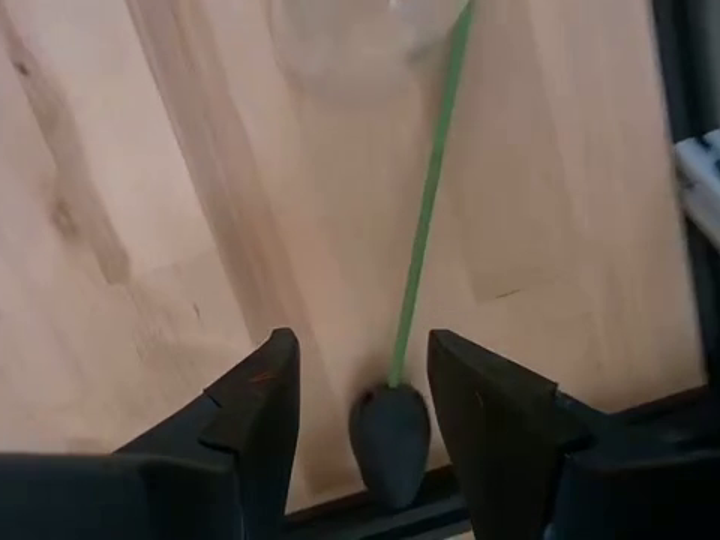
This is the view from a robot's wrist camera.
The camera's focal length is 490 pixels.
Question: The spot at [341, 338] is how far from the camera, in inches? A rough figure will do. Use a full sentence.
Answer: Seen from the camera, the spot at [341, 338] lies at a depth of 8 inches.

Question: The spot at [396, 398] is how far from the camera, in inches? A rough figure will do. Use a full sentence.
Answer: Seen from the camera, the spot at [396, 398] lies at a depth of 8 inches.

Question: The spot at [353, 303] is how far from the camera, in inches? A rough figure will do. Use a full sentence.
Answer: Seen from the camera, the spot at [353, 303] lies at a depth of 8 inches.

Question: The spot at [453, 383] is how far from the camera, in inches? A rough figure will do. Use a full sentence.
Answer: Seen from the camera, the spot at [453, 383] lies at a depth of 4 inches.

